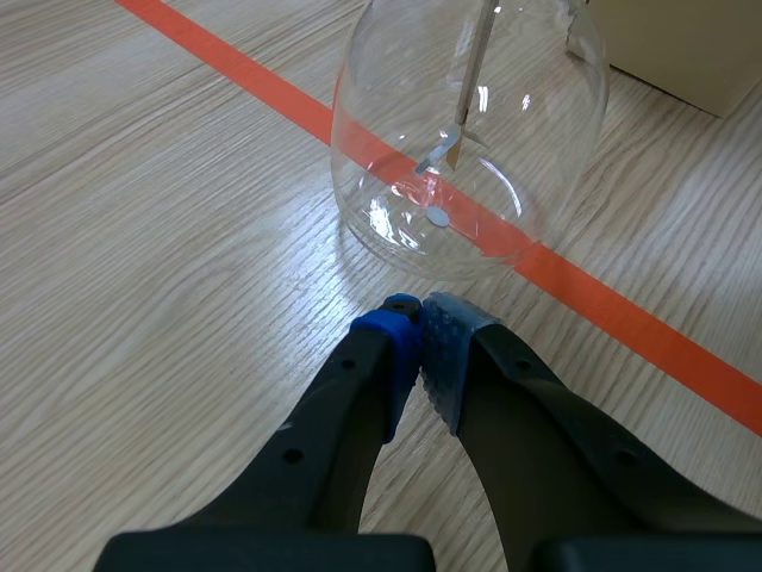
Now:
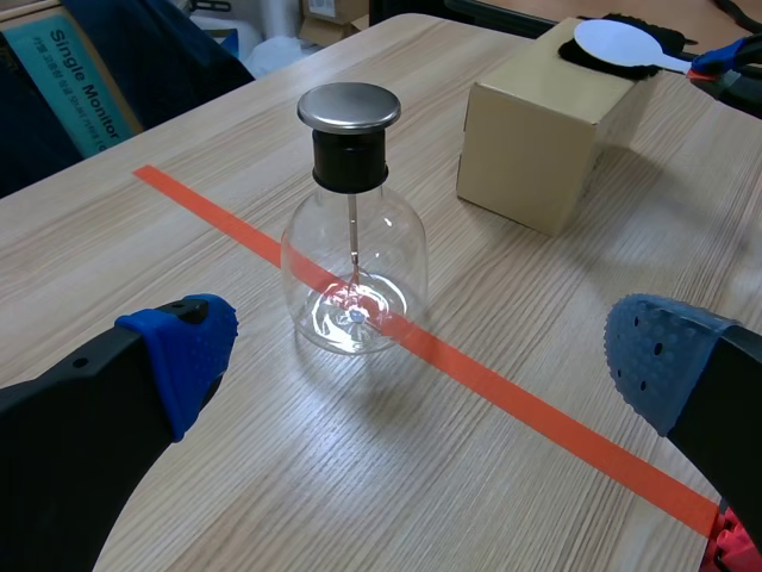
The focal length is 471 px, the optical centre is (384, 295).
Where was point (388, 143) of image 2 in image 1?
out of view
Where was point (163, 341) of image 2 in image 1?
on the gripper
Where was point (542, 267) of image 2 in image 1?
[711, 162]
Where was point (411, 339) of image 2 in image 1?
[526, 258]
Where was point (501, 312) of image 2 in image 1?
[660, 227]
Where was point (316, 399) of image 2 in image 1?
hidden
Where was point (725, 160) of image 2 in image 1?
out of view
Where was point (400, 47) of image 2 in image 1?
out of view
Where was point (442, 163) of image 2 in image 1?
[545, 0]
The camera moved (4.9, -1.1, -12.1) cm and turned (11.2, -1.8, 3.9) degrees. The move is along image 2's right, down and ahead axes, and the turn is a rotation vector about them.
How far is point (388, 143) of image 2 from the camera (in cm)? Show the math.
Same point in image 1: out of view, so can't triangulate
Estimated depth ≈ 48.2 cm
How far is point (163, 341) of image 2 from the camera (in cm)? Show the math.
Same point in image 1: it moves with the camera, so can't triangulate
Estimated depth ≈ 8.6 cm
